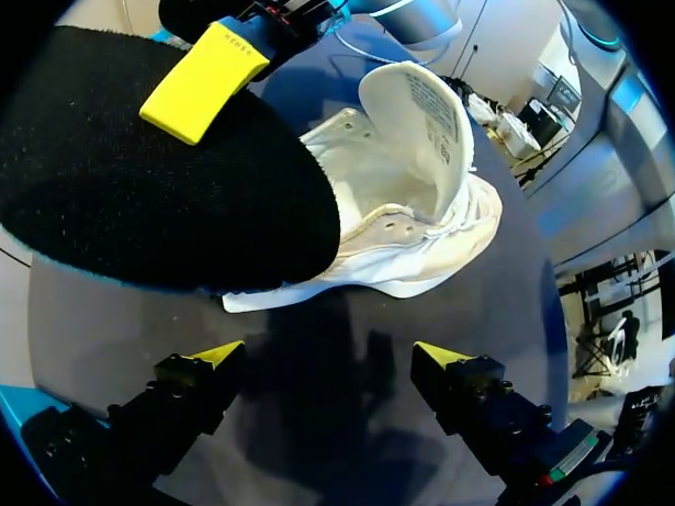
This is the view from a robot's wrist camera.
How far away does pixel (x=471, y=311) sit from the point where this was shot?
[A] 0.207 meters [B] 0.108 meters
A
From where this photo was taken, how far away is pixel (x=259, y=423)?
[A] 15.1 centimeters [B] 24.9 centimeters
A
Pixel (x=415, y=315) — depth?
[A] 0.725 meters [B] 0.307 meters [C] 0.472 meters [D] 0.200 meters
D
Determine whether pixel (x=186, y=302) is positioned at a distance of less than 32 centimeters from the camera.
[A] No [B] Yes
B
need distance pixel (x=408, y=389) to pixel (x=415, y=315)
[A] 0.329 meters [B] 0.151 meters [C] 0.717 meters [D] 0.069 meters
D
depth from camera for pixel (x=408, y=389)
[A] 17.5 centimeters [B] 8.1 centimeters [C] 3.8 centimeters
A
